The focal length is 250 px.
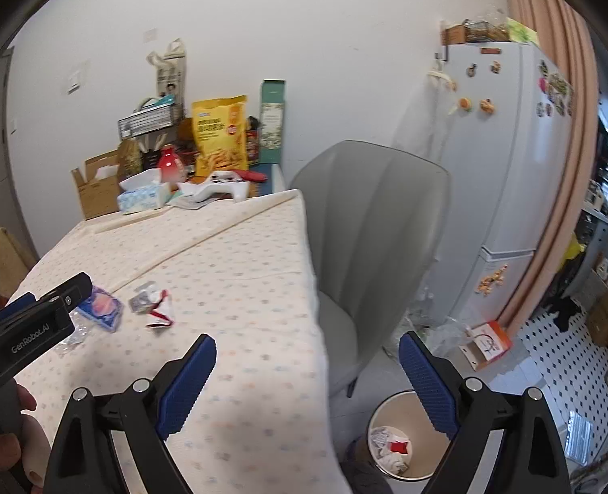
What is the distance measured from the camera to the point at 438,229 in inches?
16.85

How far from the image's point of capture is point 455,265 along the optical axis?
953mm

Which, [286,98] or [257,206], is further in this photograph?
[286,98]

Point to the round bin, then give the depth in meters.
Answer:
(391, 410), 0.525 meters

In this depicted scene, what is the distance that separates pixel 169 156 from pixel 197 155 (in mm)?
197

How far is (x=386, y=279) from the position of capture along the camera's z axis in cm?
53.0

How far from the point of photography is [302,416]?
19.4 centimetres

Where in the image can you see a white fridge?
(504, 158)

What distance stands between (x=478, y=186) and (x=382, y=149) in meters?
0.494

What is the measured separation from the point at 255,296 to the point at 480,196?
0.919m

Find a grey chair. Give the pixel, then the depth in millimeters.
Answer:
[371,239], 607 millimeters

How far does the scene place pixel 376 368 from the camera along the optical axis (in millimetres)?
974

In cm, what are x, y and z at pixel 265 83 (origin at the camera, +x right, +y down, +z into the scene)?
(-14.7, -63.0, 79.5)

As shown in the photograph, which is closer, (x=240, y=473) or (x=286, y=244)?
(x=240, y=473)

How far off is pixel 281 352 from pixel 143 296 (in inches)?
7.61

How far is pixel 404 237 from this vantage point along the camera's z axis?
1.635 feet

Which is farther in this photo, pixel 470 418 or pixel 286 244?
pixel 286 244

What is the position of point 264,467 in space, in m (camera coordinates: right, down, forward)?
(-0.035, 0.187, 0.147)

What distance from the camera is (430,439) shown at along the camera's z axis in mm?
459

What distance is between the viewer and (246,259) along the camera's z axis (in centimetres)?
40.6
